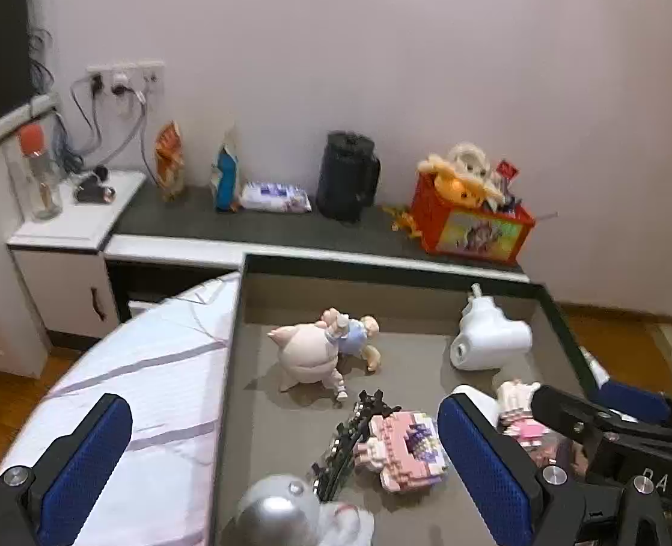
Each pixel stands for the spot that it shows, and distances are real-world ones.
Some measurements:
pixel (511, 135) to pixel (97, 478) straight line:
1.273 metres
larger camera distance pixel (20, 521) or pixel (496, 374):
pixel (496, 374)
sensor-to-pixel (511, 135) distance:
1.050 metres
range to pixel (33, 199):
0.716 metres
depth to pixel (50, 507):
0.048 metres
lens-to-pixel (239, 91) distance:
0.907 metres
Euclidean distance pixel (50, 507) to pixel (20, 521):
0.010 metres
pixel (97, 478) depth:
0.071 metres
